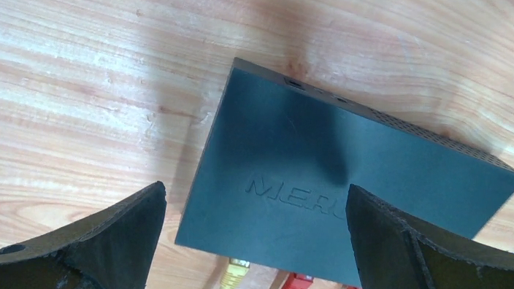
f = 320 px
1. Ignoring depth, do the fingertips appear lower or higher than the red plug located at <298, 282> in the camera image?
Higher
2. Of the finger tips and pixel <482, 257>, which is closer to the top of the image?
The finger tips
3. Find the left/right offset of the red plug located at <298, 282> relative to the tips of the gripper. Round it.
Right by 1 inch
